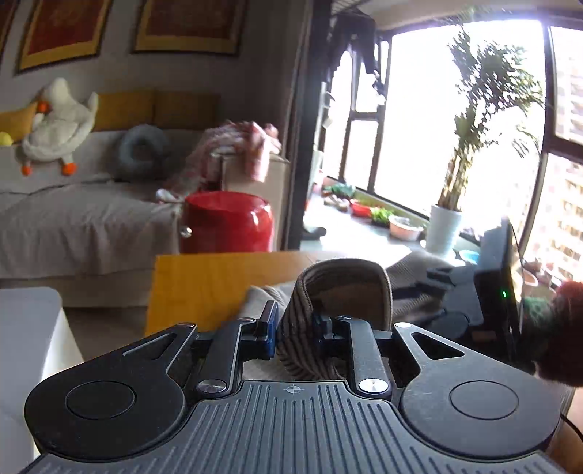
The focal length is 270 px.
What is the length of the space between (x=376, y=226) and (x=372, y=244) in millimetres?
560

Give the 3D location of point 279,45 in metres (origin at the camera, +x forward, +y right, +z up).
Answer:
(1.099, -0.061, 0.940)

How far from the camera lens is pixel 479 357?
62mm

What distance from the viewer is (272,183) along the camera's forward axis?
3.243 feet

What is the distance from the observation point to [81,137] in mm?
1088

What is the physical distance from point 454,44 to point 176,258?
2.570m

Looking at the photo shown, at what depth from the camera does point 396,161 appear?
9.400 feet

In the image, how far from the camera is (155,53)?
125.6 centimetres

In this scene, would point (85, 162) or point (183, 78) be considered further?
point (183, 78)

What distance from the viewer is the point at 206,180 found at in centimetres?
97.0

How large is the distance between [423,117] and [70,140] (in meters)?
2.996

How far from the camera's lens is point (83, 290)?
32.34 inches

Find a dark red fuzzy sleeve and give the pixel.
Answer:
[558, 328]

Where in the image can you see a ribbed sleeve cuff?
[342, 291]

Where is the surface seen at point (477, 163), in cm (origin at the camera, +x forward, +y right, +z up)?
(186.4, 158.0, 63.1)

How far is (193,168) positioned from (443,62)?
2619mm

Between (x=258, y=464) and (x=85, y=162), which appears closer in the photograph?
(x=258, y=464)

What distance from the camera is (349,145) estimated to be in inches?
142.01

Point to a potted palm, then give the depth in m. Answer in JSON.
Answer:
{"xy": [470, 138], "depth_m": 1.693}

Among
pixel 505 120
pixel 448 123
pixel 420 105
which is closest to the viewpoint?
pixel 505 120
